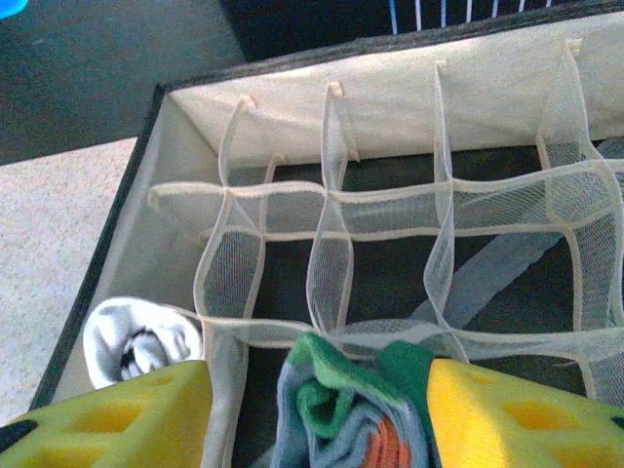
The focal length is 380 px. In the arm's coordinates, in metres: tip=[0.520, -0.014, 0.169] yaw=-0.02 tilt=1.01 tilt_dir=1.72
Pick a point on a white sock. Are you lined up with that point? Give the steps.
White sock: pixel (137, 341)
Going straight down, the gripper lands at: (359, 406)
Error right in the image ≈ -0.109 m
Error up in the image ≈ 0.033 m
Image right, in the arm's axes = (cos(yaw), sin(yaw)) = (cos(-0.02), sin(-0.02)) = (1.000, -0.020)
Image up, in the arm's axes = (-sin(yaw), cos(yaw)) = (0.020, 1.000)
Move = error right × image right + error up × image up = -0.109 × (1.000, -0.020) + 0.033 × (0.020, 1.000) = (-0.108, 0.035) m
New position = tip + move = (0.520, -0.014) + (-0.108, 0.035) = (0.412, 0.021) m
Distance to move = √((-0.108)² + 0.035²) = 0.114 m
Lined up (within 0.02 m)? 0.114 ≥ 0.02, so no
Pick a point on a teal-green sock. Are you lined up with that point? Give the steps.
Teal-green sock: pixel (341, 419)
Going straight down, the gripper lands at: (359, 406)
Error right in the image ≈ -0.008 m
Error up in the image ≈ -0.004 m
Image right, in the arm's axes = (cos(yaw), sin(yaw)) = (cos(-0.02), sin(-0.02)) = (1.000, -0.020)
Image up, in the arm's axes = (-sin(yaw), cos(yaw)) = (0.020, 1.000)
Move = error right × image right + error up × image up = -0.008 × (1.000, -0.020) + (-0.004) × (0.020, 1.000) = (-0.008, -0.004) m
New position = tip + move = (0.520, -0.014) + (-0.008, -0.004) = (0.512, -0.018) m
Distance to move = √((-0.008)² + (-0.004)²) = 0.009 m
Lined up (within 0.02 m)? 0.009 < 0.02, so yes
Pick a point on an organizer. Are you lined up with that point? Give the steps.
Organizer: pixel (390, 108)
Going straight down, the gripper lands at: (359, 406)
Error right in the image ≈ 0.027 m
Error up in the image ≈ 0.166 m
Image right, in the arm's axes = (cos(yaw), sin(yaw)) = (cos(-0.02), sin(-0.02)) = (1.000, -0.020)
Image up, in the arm's axes = (-sin(yaw), cos(yaw)) = (0.020, 1.000)
Move = error right × image right + error up × image up = 0.027 × (1.000, -0.020) + 0.166 × (0.020, 1.000) = (0.030, 0.165) m
New position = tip + move = (0.520, -0.014) + (0.030, 0.165) = (0.550, 0.151) m
Distance to move = √(0.030² + 0.165²) = 0.168 m
Lined up (within 0.02 m)? 0.168 ≥ 0.02, so no
